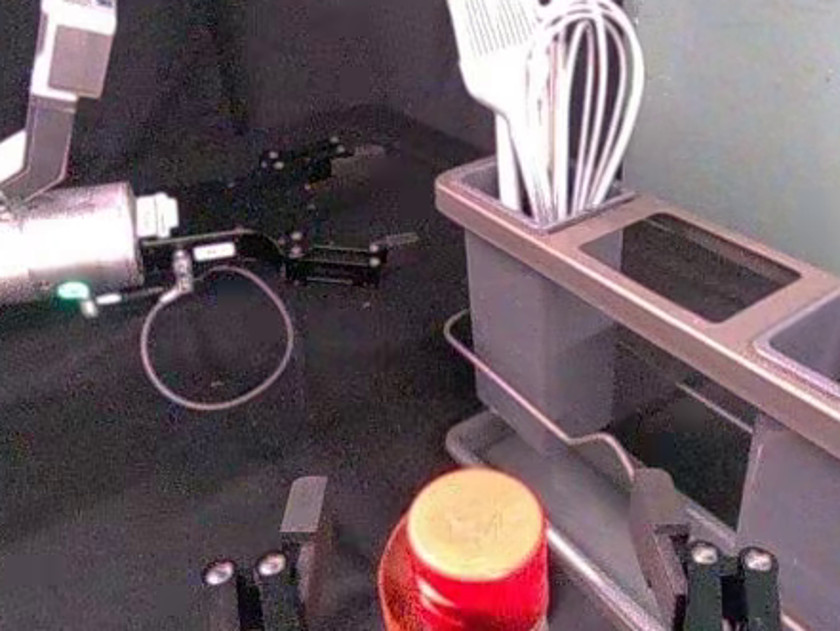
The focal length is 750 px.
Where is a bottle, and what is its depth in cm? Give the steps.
Location: (475, 529)
Opposite edges: (409, 563), (546, 556)
Size in the image = √((546 - 409)² + (563 - 556)²) = 137 px
Actual size ≈ 2.8 cm
Depth = focal length × actual size / size in the image = 750 × 2.8 / 137 = 15.3 cm
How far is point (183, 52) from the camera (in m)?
0.810
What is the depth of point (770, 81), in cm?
83.0
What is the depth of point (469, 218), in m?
0.315
